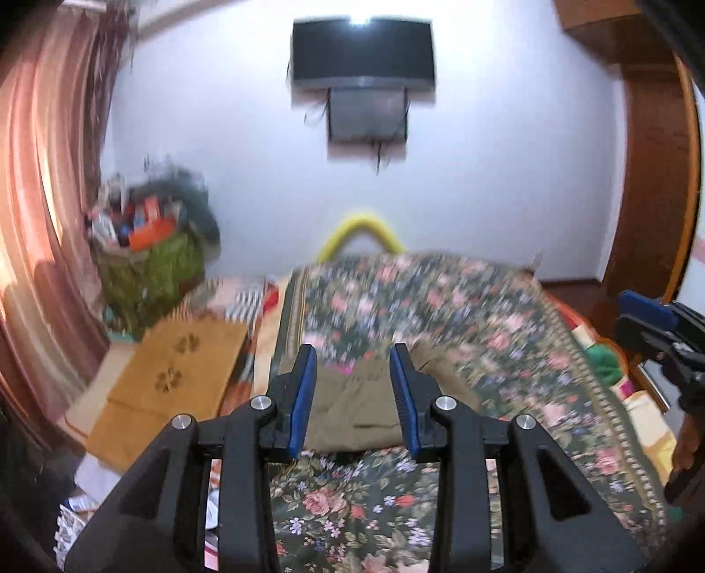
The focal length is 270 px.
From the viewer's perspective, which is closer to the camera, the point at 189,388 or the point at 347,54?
the point at 189,388

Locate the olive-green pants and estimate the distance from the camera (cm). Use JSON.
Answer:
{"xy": [353, 406], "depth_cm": 41.1}

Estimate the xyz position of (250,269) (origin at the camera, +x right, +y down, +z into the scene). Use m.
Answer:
(-0.644, -0.091, 1.610)

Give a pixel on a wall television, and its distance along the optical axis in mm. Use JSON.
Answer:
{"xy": [364, 53], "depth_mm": 1001}

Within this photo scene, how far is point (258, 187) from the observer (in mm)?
1384

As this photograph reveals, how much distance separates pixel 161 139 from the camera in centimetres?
117.7

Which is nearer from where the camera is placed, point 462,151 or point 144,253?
point 144,253

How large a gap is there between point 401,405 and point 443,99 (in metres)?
1.587

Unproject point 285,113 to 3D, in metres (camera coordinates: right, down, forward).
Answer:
(-0.364, -0.908, 1.206)

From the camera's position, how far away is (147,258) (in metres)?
1.050

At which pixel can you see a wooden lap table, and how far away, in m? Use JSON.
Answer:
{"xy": [176, 370], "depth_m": 0.541}

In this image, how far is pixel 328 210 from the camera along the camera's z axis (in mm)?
1469

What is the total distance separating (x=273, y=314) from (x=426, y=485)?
0.570 m

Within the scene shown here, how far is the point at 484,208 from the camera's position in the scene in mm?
1477

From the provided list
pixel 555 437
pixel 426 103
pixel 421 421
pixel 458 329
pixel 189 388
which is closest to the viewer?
pixel 421 421

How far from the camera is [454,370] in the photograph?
40.8 centimetres

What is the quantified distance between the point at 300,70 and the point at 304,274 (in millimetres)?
1079

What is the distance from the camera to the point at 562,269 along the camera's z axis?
1717 mm

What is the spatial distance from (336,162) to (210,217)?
778 millimetres

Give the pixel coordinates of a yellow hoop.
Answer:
[360, 225]

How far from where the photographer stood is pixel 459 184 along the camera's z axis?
141.0 centimetres

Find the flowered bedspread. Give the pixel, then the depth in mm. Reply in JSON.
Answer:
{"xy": [441, 309], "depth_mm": 705}
